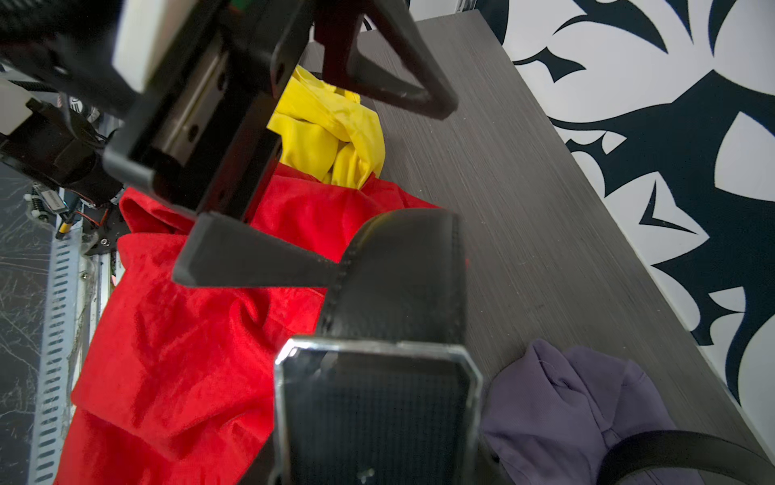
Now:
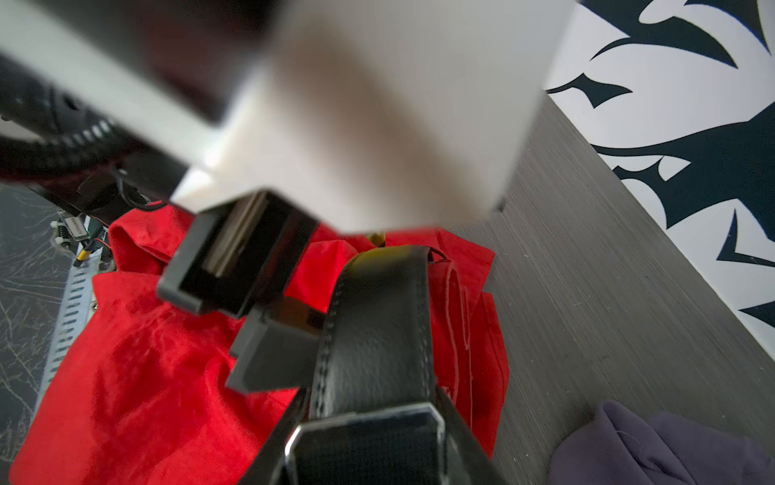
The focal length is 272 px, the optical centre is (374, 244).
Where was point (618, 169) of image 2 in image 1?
[570, 142]
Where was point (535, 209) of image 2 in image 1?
[494, 180]
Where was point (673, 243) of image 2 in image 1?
[607, 210]
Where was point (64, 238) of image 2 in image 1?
[41, 211]
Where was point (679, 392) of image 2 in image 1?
[594, 330]
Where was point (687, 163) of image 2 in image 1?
[624, 138]
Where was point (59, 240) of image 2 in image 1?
[36, 213]
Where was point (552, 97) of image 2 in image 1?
[518, 69]
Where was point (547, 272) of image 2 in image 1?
[499, 237]
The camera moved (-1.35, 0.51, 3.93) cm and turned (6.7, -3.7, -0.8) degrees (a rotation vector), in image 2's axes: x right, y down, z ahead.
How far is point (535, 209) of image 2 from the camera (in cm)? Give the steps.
In image 1: (494, 180)
Lens distortion: small
Corrected for the turn = (494, 180) rotated by (-6.7, 3.7, 0.8) degrees = (514, 213)
Parallax in x = 514 - 535 = -21 px
Pixels from centre = 514 - 374 = 140 px
Depth = (focal length · move right - pixels from centre · move ahead) / parallax = (272 · (-1.35) - 140 · 3.93) / (-21) = (-367.2 - 550.2) / (-21) = -917.4 / (-21) = 43.7 cm
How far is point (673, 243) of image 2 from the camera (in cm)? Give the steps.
In image 1: (607, 210)
Lens distortion: small
Corrected for the turn = (607, 210) rotated by (-6.7, 3.7, 0.8) degrees = (638, 244)
Parallax in x = 638 - 673 = -35 px
Pixels from centre = 638 - 374 = 264 px
Depth = (focal length · move right - pixels from centre · move ahead) / parallax = (272 · (-1.35) - 264 · 3.93) / (-35) = (-367.2 - 1037.52) / (-35) = -1404.72 / (-35) = 40.1 cm
